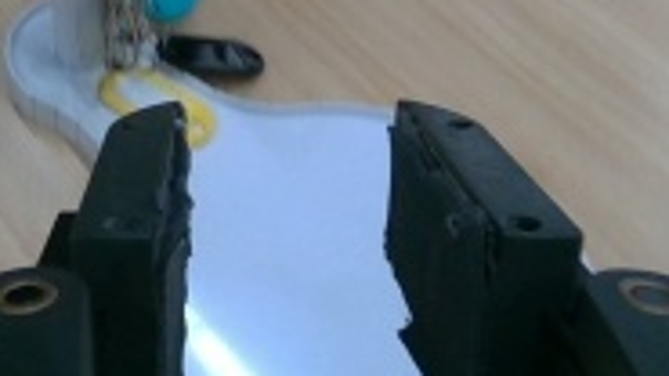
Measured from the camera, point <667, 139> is 35 centimetres away.
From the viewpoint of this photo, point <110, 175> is 8 centimetres away.
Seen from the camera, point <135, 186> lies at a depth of 8 centimetres.
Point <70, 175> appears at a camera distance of 27 centimetres.
